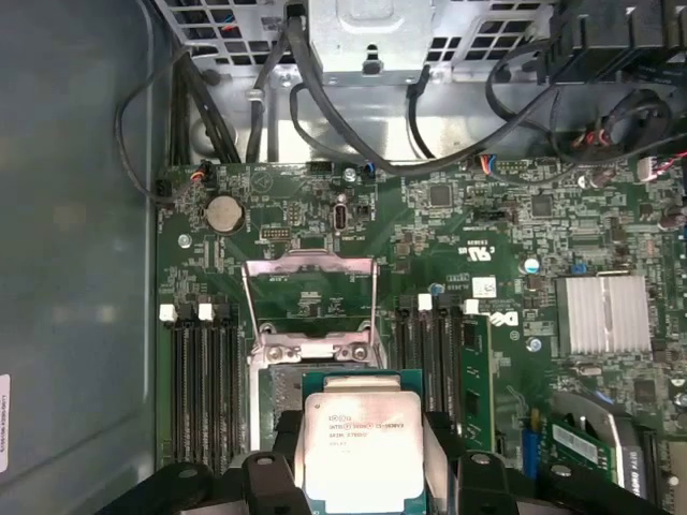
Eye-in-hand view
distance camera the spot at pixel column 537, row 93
26.4 cm
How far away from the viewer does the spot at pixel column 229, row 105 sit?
26.5 cm
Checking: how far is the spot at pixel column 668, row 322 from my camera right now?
23.8 cm
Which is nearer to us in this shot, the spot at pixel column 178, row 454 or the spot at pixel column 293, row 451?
the spot at pixel column 293, row 451
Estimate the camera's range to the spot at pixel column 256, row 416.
23.1 cm
